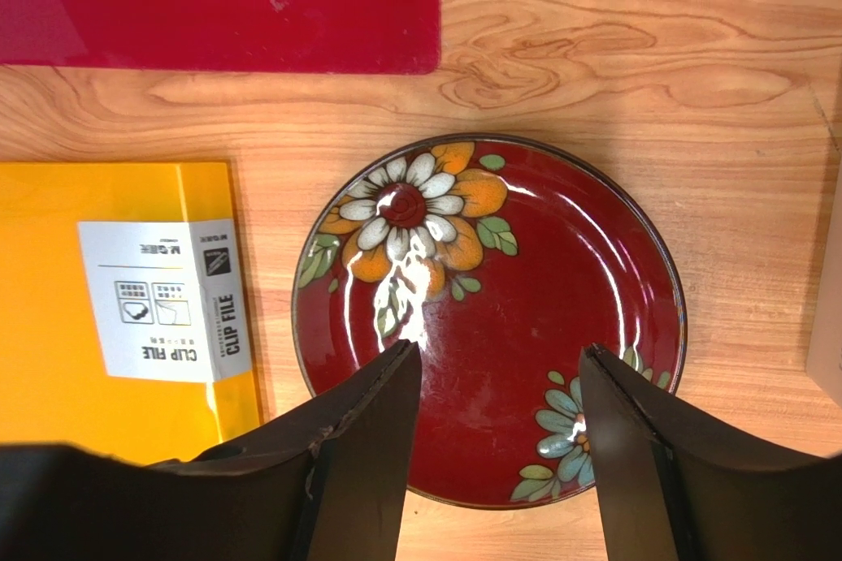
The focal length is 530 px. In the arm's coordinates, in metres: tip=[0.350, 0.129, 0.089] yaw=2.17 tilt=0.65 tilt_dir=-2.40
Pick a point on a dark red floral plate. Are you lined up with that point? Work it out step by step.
Dark red floral plate: pixel (486, 254)
Where the gripper would land if it went straight down: (516, 295)
Offset right in the picture ~ -0.012 m
Offset up in the picture ~ 0.016 m
Picture right, in the arm's axes = (cos(yaw), sin(yaw)) = (cos(2.17), sin(2.17)) = (-0.564, 0.826)
Picture up, in the arm's axes = (-sin(yaw), cos(yaw)) = (-0.826, -0.564)
Move = offset right * picture right + offset up * picture up = -0.012 * (-0.564, 0.826) + 0.016 * (-0.826, -0.564) = (-0.006, -0.019) m
New position = tip + move = (0.350, 0.129) + (-0.006, -0.019) = (0.344, 0.110) m
Length of the move = sqrt((-0.006)**2 + (-0.019)**2) = 0.01992 m
Lined up (within 0.02 m)? 0.01992 < 0.02, so yes
